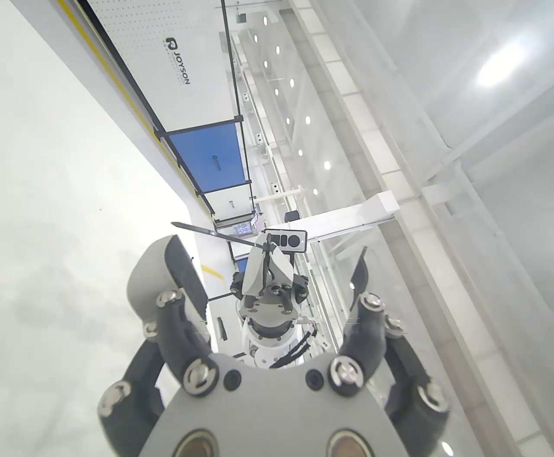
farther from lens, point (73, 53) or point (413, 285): point (413, 285)
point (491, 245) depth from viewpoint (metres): 2.34
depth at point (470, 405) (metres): 2.69
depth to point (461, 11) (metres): 2.15
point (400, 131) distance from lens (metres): 3.10
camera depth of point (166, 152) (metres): 2.02
